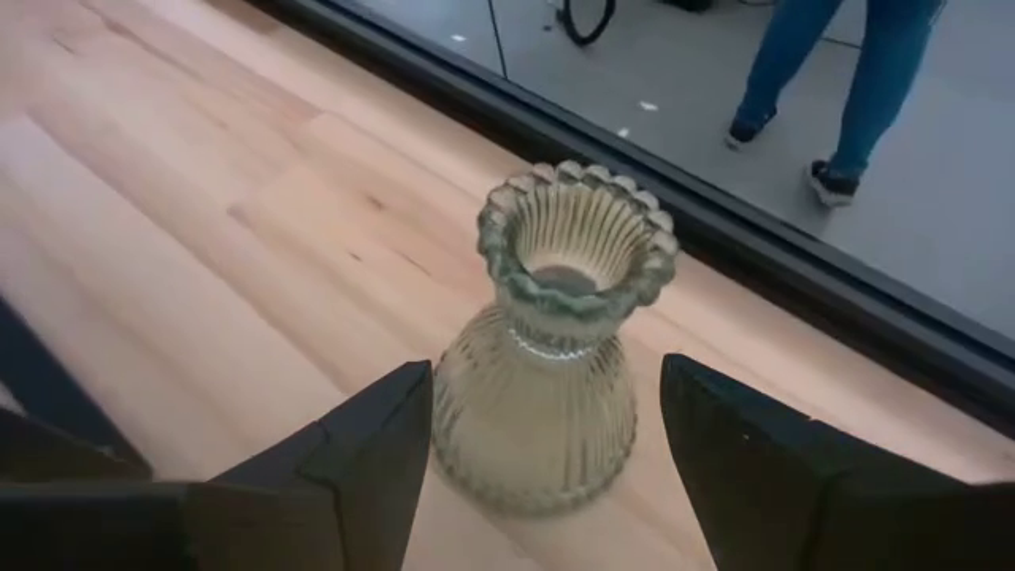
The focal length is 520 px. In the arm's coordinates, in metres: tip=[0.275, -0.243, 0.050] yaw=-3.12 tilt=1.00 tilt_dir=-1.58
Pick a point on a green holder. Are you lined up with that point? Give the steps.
Green holder: at (547, 373)
Where the gripper would land, going straight down: (553, 375)
Offset right in the image ≈ 0.001 m
Offset up in the image ≈ 0.009 m
Image right, in the arm's axes = (cos(yaw), sin(yaw)) = (cos(-3.12), sin(-3.12)) = (-1.000, -0.022)
Image up, in the arm's axes = (-sin(yaw), cos(yaw)) = (0.022, -1.000)
Move = offset right × image right + offset up × image up = 0.001 × (-1.000, -0.022) + 0.009 × (0.022, -1.000) = (-0.001, -0.009) m
New position = tip + move = (0.275, -0.243) + (-0.001, -0.009) = (0.274, -0.252) m
Length of the move = √((-0.001)² + (-0.009)²) = 0.009 m
Lined up (within 0.02 m)? 0.009 < 0.02, so yes
